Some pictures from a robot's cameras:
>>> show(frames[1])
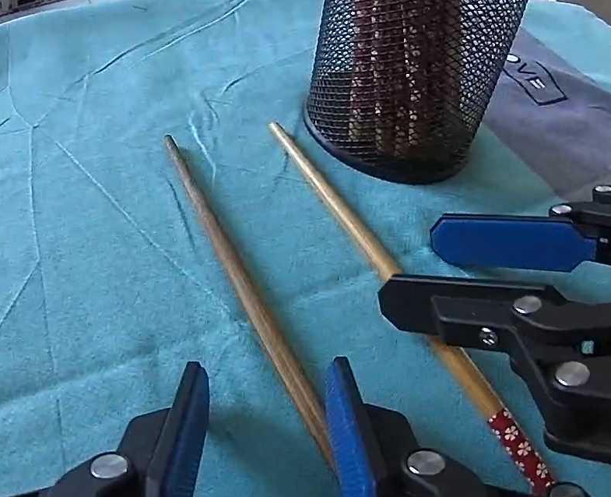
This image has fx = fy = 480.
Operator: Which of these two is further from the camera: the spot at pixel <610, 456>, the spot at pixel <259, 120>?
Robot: The more distant is the spot at pixel <259, 120>.
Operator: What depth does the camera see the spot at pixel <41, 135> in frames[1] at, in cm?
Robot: Roughly 18.0 cm from the viewpoint.
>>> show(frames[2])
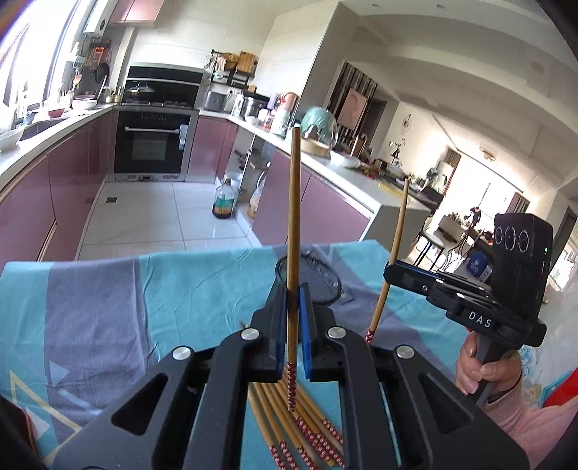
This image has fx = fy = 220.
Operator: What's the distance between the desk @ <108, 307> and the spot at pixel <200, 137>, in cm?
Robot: Somewhere around 213.4 cm.
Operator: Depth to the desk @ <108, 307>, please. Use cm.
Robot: Looks like 20.7 cm.
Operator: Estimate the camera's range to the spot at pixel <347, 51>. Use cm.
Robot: Roughly 235.7 cm.
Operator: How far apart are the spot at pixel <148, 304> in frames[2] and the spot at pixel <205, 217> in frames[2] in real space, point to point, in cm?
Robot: Best guess: 160.1 cm.
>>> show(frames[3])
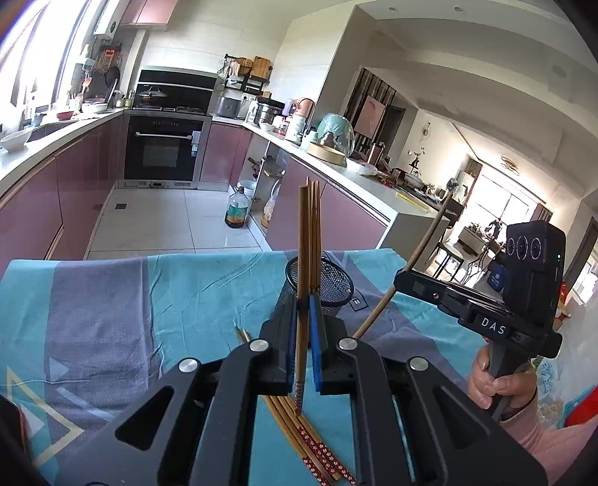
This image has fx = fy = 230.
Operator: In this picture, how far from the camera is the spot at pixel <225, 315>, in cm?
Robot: Around 28.5 cm.
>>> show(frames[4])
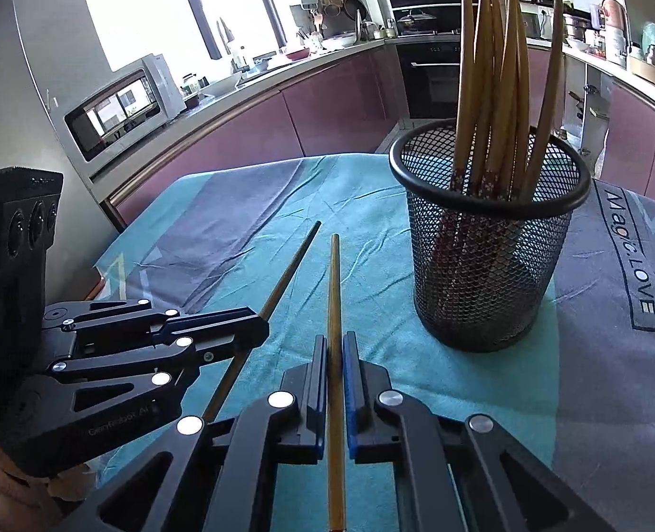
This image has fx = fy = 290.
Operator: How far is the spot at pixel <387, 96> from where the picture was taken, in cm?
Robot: 190.3 cm or so.
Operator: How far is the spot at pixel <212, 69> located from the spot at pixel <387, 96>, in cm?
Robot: Approximately 131.6 cm.
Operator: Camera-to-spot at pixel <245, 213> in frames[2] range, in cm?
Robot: It's 177.0 cm away.
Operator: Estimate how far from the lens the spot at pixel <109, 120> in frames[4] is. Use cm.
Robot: Maybe 57.6 cm.
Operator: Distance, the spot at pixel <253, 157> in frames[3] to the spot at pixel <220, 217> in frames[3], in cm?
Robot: Best guess: 60.0 cm.
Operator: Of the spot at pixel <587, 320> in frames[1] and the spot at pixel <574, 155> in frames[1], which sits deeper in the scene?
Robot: The spot at pixel <574, 155> in frames[1] is further away.
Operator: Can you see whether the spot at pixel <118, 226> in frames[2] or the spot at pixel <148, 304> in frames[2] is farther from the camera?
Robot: The spot at pixel <118, 226> in frames[2] is the farther one.
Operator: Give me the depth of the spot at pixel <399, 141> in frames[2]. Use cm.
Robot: About 407.9 cm.
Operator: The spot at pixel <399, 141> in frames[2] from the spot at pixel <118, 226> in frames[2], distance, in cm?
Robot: Around 494.9 cm.
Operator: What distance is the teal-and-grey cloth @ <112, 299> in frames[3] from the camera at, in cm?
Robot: About 21.8 cm.
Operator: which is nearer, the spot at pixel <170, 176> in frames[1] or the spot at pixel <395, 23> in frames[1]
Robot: Closer: the spot at pixel <395, 23> in frames[1]
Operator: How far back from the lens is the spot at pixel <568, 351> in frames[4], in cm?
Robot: Roughly 11.6 cm from the viewpoint.
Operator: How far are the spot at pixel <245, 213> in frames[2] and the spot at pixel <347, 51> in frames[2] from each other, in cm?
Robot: Around 281.4 cm, point to point.
